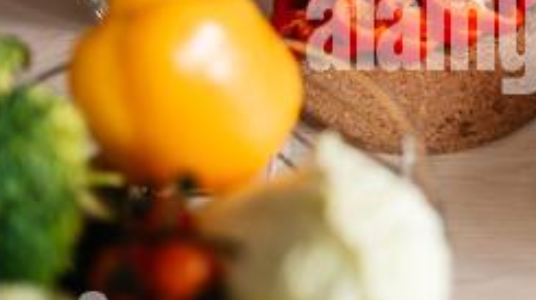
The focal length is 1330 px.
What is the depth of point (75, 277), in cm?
66.2
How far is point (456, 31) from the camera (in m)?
0.969
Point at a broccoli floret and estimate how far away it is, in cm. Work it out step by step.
Pixel: (33, 185)
Opposite edges: (27, 279), (40, 88)
Size in pixels = sqrt((40 - 27)^2 + (279 - 88)^2) = 191 px
Physical size ≈ 9.2 cm
Distance = focal length * physical size / size in pixels = 1330 * 9.2 / 191 = 64.1 cm
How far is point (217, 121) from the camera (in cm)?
66.6
